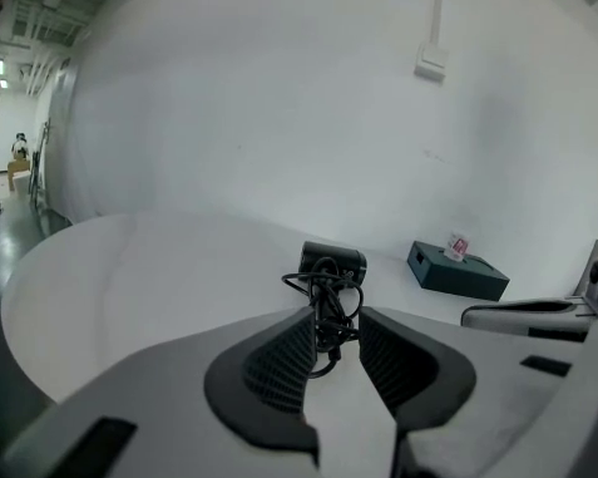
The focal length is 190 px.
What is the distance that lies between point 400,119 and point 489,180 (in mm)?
328

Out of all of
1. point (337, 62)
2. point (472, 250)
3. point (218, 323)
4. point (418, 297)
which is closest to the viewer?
point (218, 323)

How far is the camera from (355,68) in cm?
38.6

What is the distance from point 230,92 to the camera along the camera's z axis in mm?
511

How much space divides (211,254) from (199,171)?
386 mm

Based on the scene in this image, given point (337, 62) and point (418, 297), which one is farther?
point (337, 62)

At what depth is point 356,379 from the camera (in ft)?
0.625

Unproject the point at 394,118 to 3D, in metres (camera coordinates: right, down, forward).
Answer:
(0.246, -0.324, 0.402)

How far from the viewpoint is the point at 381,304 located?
0.319 m

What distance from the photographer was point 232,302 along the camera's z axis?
0.931ft

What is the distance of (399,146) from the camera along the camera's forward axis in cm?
42.1

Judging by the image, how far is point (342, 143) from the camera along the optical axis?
465 mm

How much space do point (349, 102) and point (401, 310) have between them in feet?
1.726

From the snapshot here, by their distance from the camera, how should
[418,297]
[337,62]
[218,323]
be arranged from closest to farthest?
1. [218,323]
2. [418,297]
3. [337,62]

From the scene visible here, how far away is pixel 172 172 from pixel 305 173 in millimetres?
537

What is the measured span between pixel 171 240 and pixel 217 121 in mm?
412

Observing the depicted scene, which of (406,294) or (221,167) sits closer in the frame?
(406,294)

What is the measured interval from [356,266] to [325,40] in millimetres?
632

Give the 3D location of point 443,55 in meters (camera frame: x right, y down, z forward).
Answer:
(0.359, -0.485, 0.268)

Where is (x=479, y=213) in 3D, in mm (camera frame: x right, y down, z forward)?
(527, -61, 400)

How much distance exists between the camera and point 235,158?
57.1 centimetres

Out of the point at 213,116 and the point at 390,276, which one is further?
the point at 213,116

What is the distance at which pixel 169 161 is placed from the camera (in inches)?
25.85
